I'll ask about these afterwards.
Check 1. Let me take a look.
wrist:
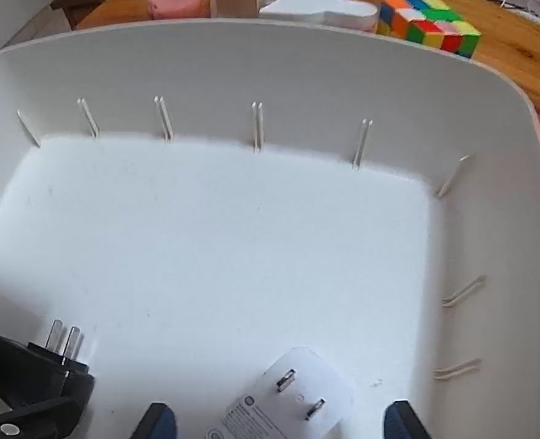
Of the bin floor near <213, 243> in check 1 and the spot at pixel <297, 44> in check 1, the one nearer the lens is the spot at pixel <297, 44> in check 1.
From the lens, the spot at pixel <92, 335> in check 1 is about 17 cm away.
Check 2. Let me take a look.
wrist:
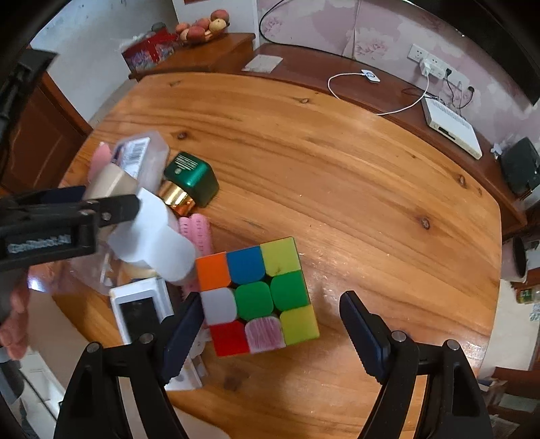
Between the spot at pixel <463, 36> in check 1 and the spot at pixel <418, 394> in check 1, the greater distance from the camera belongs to the spot at pixel <463, 36> in check 1.
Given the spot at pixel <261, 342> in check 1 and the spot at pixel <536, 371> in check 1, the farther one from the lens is the spot at pixel <261, 342> in check 1.
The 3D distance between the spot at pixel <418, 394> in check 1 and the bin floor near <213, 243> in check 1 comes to 13 cm.
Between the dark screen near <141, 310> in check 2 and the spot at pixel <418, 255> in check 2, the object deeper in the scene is the spot at pixel <418, 255> in check 2.
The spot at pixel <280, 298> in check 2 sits 10 cm from the camera.
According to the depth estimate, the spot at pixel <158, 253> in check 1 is 19 cm from the camera.
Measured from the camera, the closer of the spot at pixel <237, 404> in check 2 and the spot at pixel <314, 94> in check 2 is the spot at pixel <237, 404> in check 2.
